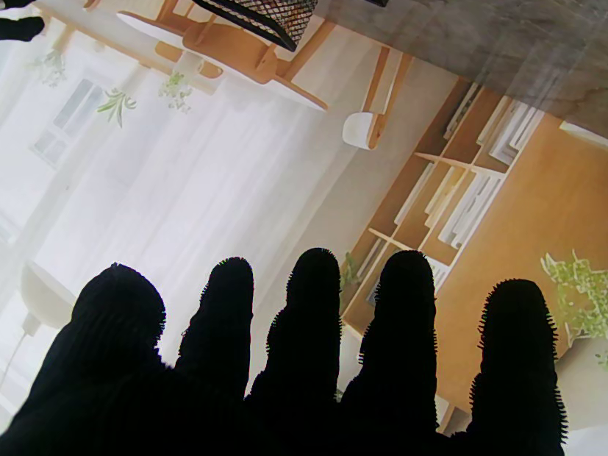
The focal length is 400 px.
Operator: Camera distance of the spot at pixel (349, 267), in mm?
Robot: 504 mm or so.
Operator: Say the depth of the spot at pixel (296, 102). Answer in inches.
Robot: Roughly 21.6 in from the viewpoint.
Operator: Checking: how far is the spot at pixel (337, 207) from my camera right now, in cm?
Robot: I'd say 51.7 cm.
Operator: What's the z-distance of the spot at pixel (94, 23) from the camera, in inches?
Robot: That's 26.9 in.
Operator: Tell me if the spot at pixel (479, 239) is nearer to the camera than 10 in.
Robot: no
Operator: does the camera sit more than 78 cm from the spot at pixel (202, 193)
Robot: no
